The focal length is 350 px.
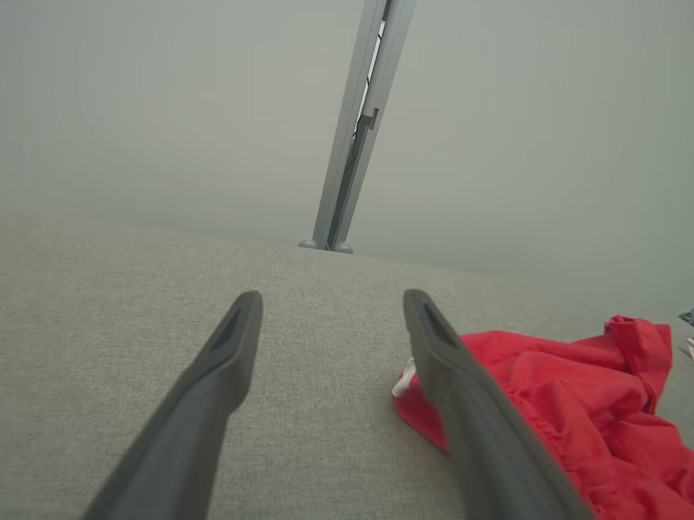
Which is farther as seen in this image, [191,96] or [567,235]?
[567,235]

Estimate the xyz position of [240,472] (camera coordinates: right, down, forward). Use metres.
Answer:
(-0.053, 0.105, 0.167)

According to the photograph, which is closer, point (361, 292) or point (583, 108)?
point (361, 292)

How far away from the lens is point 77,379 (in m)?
0.190

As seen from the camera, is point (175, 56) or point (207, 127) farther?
point (207, 127)

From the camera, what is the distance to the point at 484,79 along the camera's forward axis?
0.618m

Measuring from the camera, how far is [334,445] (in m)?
0.192

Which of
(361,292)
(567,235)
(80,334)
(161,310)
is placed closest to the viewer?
(80,334)

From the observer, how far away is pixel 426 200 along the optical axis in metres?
0.720

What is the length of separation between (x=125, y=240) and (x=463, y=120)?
0.573 metres

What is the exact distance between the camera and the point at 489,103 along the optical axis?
63.8 centimetres

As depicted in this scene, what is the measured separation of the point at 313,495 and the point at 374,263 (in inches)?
11.07

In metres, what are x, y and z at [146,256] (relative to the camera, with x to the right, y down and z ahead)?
(-0.184, -0.003, 0.320)

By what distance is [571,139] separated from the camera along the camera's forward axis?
68.5 cm

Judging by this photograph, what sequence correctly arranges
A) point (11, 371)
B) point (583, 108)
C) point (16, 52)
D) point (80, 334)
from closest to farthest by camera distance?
1. point (11, 371)
2. point (80, 334)
3. point (16, 52)
4. point (583, 108)

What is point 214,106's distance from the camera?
0.573 m

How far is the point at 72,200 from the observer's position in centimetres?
61.6

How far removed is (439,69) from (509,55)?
0.120 meters

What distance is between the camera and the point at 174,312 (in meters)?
0.257

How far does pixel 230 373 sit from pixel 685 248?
114.4cm

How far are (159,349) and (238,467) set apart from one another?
97 millimetres

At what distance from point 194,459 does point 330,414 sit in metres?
0.161

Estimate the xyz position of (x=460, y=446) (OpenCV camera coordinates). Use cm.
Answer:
(2.2, 3.6, 6.7)
